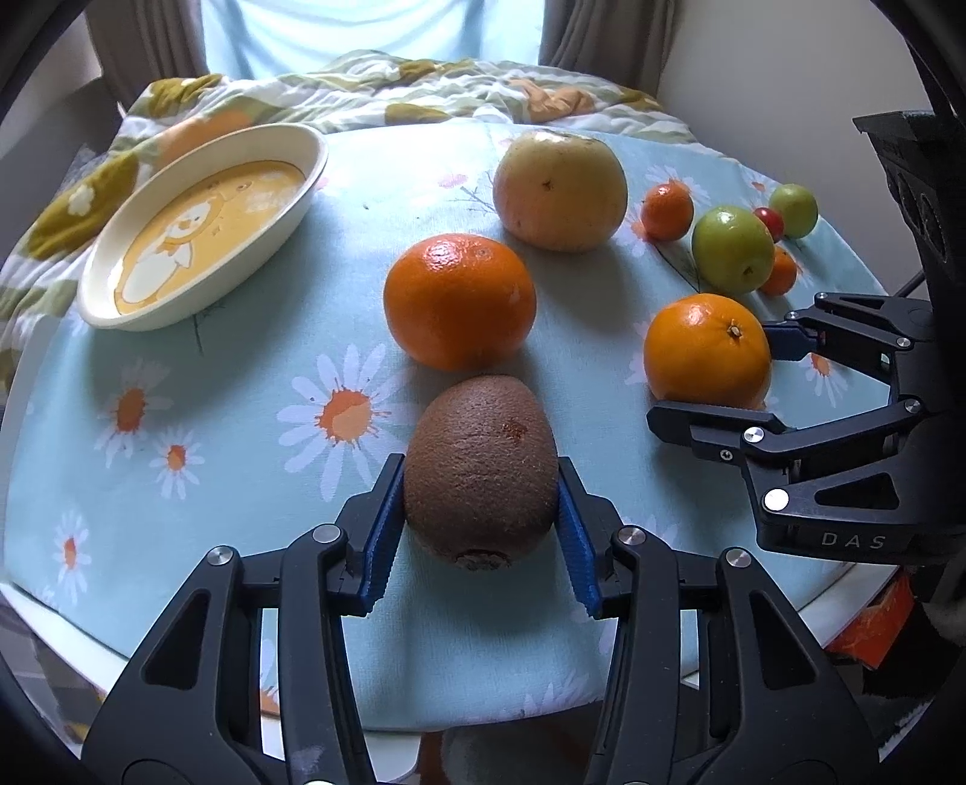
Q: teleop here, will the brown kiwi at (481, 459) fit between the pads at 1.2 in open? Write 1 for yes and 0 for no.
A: 0
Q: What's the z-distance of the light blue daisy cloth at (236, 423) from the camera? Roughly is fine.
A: ~14 cm.
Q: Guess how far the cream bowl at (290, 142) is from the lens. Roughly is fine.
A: ~21 cm.
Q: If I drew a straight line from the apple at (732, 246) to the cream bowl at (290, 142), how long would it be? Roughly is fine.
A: ~30 cm.
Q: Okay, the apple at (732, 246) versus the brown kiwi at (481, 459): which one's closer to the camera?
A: The brown kiwi.
